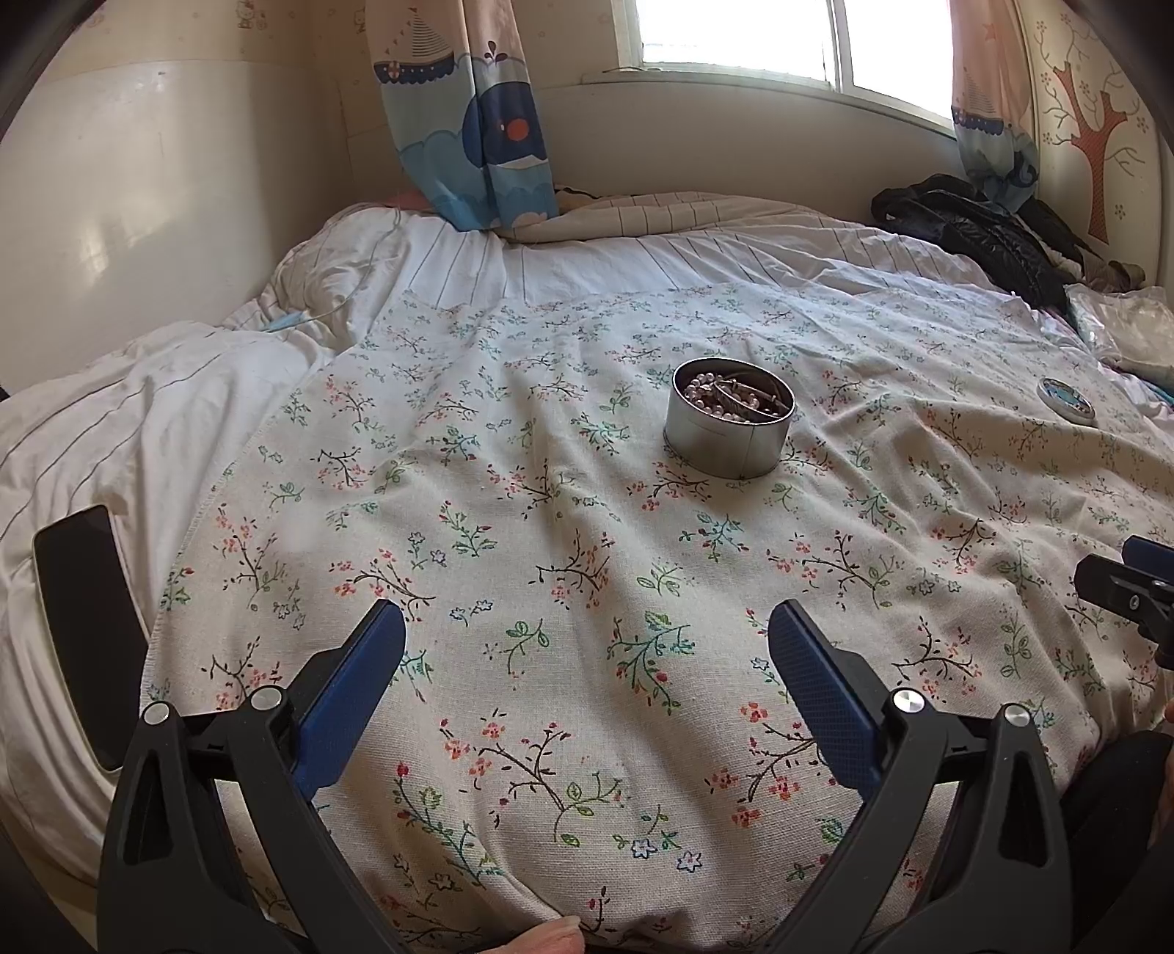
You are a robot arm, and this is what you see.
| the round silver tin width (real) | 9.1cm |
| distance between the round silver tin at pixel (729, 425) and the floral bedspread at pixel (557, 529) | 13.6cm |
